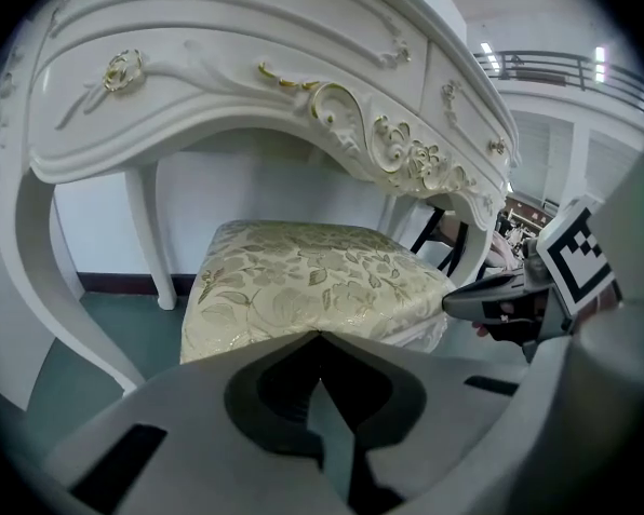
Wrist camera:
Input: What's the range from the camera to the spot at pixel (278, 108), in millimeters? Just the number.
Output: 79
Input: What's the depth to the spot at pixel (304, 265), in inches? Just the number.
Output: 6.3
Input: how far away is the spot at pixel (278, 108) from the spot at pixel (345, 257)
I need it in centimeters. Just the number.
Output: 15.7
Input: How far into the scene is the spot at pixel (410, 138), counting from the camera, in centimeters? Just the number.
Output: 12.8
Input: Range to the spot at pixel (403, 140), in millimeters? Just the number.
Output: 126
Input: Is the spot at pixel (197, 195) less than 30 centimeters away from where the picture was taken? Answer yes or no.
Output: No
